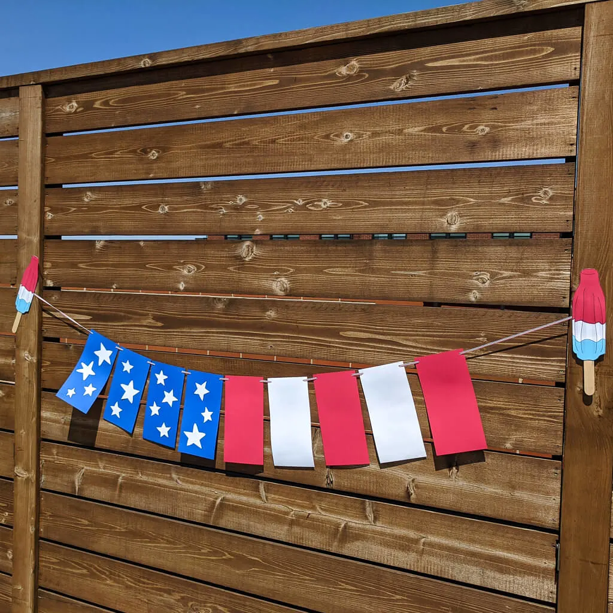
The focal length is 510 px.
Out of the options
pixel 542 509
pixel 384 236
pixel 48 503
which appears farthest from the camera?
pixel 48 503

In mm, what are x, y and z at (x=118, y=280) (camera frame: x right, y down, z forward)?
(-784, -109, 2121)

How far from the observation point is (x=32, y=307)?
225cm

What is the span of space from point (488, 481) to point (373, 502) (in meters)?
0.40

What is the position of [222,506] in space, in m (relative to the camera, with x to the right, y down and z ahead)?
(-0.32, 0.77, 1.97)

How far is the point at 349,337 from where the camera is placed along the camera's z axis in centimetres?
178

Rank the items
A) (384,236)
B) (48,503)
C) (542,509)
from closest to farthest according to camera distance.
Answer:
(542,509), (384,236), (48,503)

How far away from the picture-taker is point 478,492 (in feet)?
5.38

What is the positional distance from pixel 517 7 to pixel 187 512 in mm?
2100

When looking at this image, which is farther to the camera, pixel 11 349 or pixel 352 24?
pixel 11 349

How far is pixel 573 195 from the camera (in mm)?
1528

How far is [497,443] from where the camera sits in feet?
5.31

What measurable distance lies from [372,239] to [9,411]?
6.14 feet

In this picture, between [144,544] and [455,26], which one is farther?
[144,544]

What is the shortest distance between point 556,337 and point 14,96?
2498mm

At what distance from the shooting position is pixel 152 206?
2.05 metres

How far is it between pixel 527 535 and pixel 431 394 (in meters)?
0.52

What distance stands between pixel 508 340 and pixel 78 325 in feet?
5.67

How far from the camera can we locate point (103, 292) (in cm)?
216

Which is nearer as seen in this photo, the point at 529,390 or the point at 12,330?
the point at 529,390

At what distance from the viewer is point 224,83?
1941 mm

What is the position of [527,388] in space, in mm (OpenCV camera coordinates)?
(691, 257, 1591)

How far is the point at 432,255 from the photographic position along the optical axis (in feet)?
5.48
